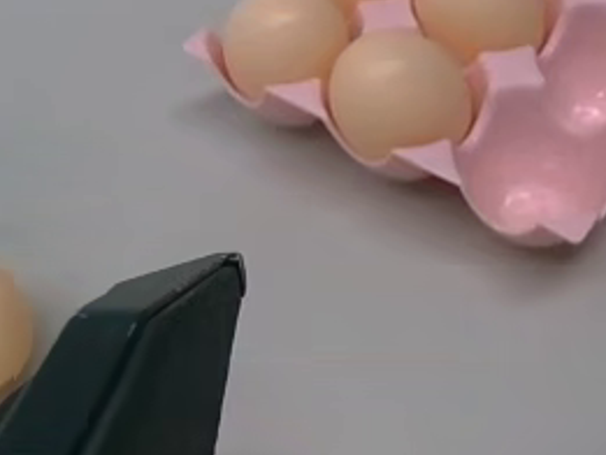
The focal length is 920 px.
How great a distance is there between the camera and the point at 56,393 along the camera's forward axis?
72mm

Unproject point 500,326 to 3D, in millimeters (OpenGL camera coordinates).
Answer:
(52, -26, -236)

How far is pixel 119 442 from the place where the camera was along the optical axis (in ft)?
0.232

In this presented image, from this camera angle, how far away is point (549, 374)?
0.225 metres

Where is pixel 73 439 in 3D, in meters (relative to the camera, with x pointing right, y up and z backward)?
(-0.016, -0.015, -0.068)

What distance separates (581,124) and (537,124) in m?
0.024

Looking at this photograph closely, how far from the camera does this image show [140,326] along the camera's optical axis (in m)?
0.078

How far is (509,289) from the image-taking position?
0.805 feet

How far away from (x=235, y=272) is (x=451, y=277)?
6.18 inches

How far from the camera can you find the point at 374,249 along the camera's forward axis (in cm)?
25.9

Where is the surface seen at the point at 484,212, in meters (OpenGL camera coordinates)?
(0.050, 0.004, -0.249)

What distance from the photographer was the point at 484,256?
25.5cm

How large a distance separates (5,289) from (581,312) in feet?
0.470

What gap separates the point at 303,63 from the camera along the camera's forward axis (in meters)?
0.263

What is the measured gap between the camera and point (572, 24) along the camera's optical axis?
0.277 m

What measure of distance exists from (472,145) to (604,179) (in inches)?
1.52

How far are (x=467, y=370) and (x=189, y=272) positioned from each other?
5.80 inches
